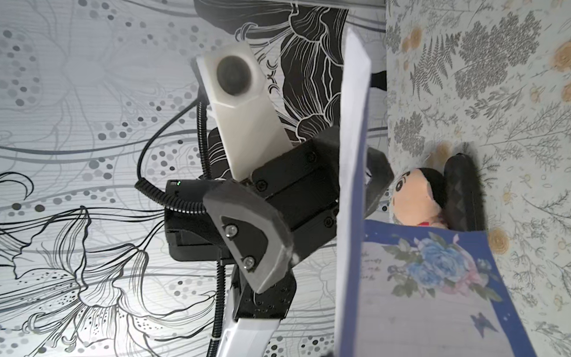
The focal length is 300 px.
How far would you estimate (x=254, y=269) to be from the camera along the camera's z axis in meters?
0.18

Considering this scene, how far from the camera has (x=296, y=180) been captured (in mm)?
207

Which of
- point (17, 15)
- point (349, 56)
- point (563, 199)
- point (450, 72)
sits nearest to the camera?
point (349, 56)

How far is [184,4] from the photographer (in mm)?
715

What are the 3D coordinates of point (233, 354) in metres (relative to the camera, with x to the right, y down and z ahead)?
(-0.057, 0.186, 0.333)

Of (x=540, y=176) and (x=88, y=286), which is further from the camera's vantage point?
(x=88, y=286)

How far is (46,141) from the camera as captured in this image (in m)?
0.69

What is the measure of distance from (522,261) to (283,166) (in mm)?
383

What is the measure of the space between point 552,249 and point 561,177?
0.09 metres

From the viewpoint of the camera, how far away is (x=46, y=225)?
2.300 feet

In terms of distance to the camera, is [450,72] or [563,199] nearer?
[563,199]

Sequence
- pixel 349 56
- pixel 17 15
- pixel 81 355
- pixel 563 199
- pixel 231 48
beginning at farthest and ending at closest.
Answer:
pixel 81 355, pixel 17 15, pixel 563 199, pixel 231 48, pixel 349 56

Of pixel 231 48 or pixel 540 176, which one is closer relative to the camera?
pixel 231 48

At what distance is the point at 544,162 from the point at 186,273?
2.421ft

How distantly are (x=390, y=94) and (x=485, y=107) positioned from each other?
309 millimetres

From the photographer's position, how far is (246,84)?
202 millimetres

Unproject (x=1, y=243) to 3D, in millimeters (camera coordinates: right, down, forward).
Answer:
(-564, 128, 691)

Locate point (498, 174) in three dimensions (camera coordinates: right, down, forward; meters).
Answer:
(0.318, -0.007, 0.396)

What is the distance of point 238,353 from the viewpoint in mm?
333

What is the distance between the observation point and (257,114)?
0.682 ft

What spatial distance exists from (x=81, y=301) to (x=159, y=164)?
0.33m

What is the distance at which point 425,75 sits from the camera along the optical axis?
565 mm

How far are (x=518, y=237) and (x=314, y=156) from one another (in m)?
0.35
